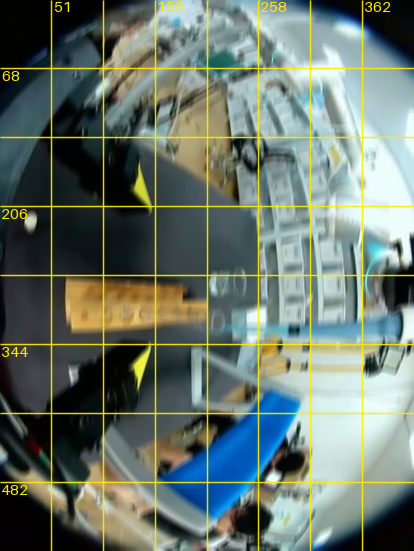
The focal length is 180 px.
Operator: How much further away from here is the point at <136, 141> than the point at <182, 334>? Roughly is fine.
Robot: About 17 in
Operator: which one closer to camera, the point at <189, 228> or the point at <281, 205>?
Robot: The point at <189, 228>
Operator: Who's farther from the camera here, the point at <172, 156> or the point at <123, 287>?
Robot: The point at <172, 156>
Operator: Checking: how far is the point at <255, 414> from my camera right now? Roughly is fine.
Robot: About 8 in
